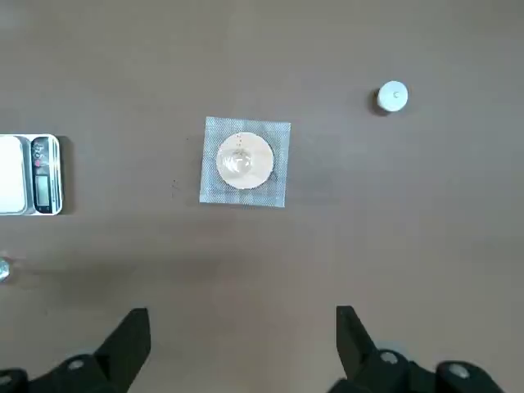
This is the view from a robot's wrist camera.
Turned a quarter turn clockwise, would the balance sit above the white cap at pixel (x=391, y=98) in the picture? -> Yes
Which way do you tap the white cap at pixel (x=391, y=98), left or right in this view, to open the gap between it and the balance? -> Right
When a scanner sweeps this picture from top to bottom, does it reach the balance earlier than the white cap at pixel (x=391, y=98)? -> No
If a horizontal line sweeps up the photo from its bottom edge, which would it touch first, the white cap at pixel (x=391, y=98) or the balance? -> The balance
